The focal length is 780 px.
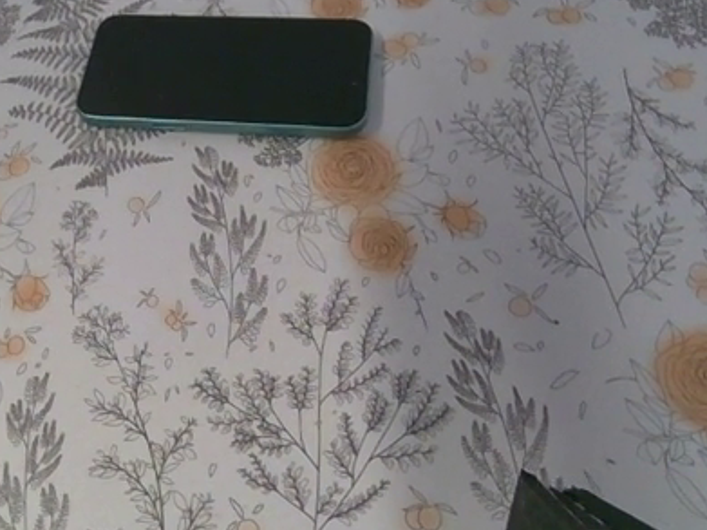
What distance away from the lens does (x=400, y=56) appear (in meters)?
0.41

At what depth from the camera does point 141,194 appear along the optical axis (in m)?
0.36

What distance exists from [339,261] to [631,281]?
124 millimetres

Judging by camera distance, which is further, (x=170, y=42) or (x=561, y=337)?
(x=170, y=42)

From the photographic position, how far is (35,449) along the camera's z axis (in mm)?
307

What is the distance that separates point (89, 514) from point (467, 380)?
0.537 ft

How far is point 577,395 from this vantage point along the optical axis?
1.103 feet

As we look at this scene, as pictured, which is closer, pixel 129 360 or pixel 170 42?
pixel 129 360

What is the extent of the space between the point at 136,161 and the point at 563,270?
20.3cm

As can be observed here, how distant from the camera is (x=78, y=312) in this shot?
336mm

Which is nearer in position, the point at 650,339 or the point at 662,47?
the point at 650,339

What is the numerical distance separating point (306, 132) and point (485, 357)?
135 millimetres

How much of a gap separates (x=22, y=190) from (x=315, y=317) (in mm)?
158

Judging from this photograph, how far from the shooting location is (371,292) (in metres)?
0.35

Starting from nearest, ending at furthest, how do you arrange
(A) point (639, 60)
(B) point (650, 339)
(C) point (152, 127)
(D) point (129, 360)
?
(D) point (129, 360), (B) point (650, 339), (C) point (152, 127), (A) point (639, 60)

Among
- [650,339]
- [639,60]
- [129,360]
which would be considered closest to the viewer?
[129,360]

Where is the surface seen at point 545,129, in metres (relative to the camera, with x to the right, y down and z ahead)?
(0.088, -0.065, 0.394)

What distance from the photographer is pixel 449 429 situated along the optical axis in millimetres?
325

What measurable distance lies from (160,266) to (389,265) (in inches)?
4.08

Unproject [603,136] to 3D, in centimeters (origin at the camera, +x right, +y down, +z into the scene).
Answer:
(11.3, -6.0, 39.4)

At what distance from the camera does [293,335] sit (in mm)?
338

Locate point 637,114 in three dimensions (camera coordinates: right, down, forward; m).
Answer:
(0.130, -0.071, 0.401)

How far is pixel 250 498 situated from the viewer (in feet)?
1.00
